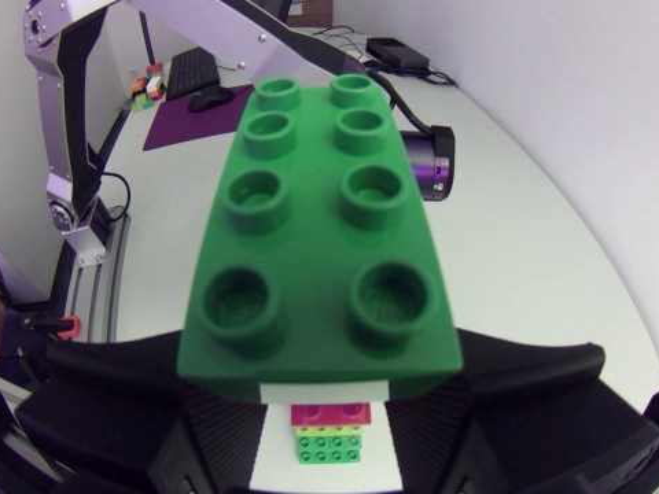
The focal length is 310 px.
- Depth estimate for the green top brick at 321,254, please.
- 0.057 m
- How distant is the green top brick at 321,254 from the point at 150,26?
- 2.878 m
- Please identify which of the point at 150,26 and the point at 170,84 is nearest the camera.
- the point at 170,84
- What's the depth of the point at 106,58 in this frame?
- 1.713 m
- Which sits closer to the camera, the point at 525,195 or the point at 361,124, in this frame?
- the point at 361,124
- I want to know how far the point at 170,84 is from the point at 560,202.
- 1.096 m
